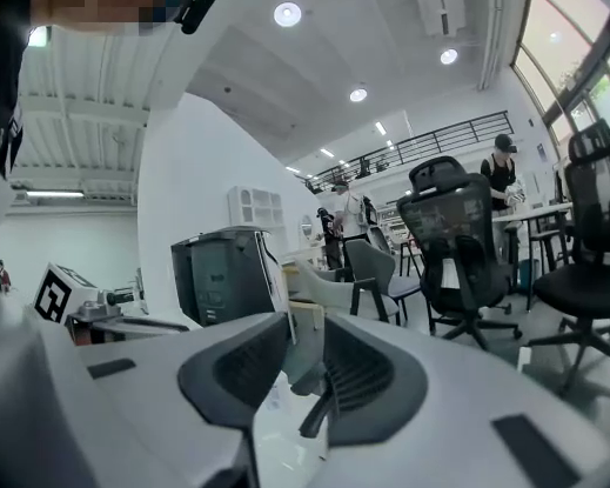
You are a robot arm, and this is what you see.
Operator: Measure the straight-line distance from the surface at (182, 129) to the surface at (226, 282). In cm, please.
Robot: I get 248.2 centimeters.
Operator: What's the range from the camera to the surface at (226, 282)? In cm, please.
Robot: 116.9 centimeters.
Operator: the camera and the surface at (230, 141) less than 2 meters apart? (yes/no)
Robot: No.
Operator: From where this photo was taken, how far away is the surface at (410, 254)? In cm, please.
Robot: Approximately 240.8 centimeters.
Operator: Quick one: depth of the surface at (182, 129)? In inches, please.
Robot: Roughly 79.0 inches.
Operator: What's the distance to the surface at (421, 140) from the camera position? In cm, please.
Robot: About 418.6 centimeters.
